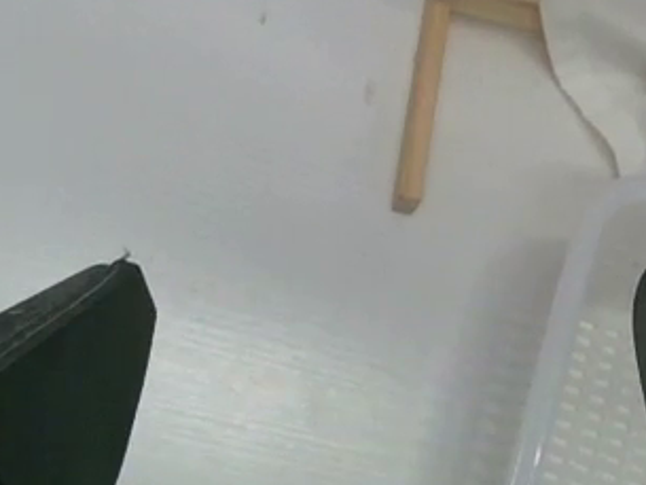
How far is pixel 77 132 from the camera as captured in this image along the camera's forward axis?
49.6 centimetres

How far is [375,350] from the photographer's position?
1.600 ft

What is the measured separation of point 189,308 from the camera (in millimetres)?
480

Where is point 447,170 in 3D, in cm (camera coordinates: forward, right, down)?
(51.9, 7.2, -4.1)

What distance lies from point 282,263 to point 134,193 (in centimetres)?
8.5

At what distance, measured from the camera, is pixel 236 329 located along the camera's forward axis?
1.578ft

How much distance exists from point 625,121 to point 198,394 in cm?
29.0

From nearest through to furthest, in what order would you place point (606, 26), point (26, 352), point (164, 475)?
point (26, 352)
point (164, 475)
point (606, 26)

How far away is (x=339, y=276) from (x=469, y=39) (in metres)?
0.168

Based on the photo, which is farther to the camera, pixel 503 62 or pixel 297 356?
pixel 503 62

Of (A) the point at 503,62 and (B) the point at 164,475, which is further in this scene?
(A) the point at 503,62

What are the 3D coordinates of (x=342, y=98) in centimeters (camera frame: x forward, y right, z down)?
(52.2, 1.2, -8.2)

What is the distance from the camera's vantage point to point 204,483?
46.0cm

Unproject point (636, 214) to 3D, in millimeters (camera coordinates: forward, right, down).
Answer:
(423, 149, -13)

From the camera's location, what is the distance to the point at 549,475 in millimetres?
484

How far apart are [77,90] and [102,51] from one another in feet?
0.084

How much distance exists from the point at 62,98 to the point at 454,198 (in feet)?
0.717

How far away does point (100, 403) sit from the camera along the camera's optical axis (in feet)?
0.440

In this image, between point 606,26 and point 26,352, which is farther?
point 606,26

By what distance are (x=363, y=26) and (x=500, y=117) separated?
0.319ft

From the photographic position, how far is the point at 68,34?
0.509 meters

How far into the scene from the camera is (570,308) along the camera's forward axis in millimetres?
400

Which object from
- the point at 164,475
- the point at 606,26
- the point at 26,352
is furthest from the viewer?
the point at 606,26
